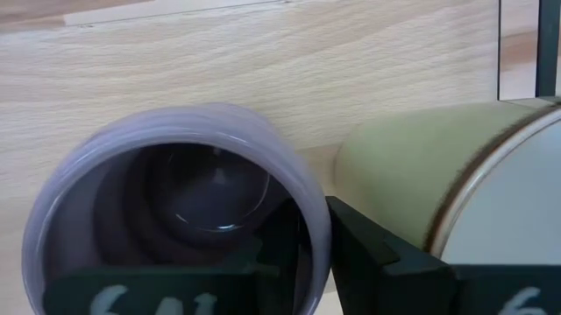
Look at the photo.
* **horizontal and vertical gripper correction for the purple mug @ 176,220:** Left by 0.07 meters, down by 0.03 meters
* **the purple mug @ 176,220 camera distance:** 0.15 meters
